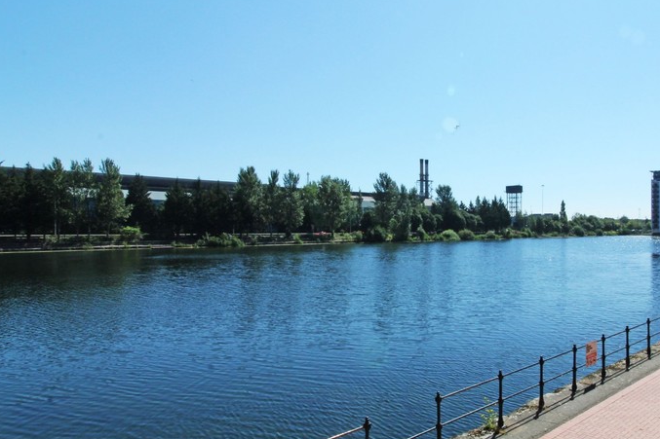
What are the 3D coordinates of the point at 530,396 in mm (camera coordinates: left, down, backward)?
(-5943, 5265, -15000)

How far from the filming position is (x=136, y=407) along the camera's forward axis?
53.3 ft

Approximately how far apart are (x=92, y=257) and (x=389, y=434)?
72196mm

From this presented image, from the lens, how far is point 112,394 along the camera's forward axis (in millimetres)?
17665

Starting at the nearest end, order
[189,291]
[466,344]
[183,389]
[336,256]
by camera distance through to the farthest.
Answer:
1. [183,389]
2. [466,344]
3. [189,291]
4. [336,256]

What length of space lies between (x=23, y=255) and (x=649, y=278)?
79460mm

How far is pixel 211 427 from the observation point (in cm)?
1419

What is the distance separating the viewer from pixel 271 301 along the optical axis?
3661 cm

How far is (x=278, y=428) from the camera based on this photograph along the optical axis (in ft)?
45.4

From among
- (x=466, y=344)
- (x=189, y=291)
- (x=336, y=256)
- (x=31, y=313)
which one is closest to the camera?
(x=466, y=344)

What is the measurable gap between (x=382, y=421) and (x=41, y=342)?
60.2 feet

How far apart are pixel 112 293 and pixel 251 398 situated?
2761 cm

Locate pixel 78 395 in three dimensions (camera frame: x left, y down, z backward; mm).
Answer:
(7838, 5617, -17751)

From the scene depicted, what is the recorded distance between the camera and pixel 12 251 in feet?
280

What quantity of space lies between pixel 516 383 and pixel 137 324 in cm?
2035

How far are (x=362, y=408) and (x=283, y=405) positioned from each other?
7.81ft

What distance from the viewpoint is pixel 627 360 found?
1455 cm

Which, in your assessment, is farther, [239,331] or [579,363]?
[239,331]

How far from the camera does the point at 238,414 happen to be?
15177 mm

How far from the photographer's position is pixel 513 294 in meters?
37.9

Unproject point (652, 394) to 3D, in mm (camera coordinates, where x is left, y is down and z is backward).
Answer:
(-7757, 4228, -11838)

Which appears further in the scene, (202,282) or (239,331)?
(202,282)

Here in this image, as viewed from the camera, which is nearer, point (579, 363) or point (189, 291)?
point (579, 363)
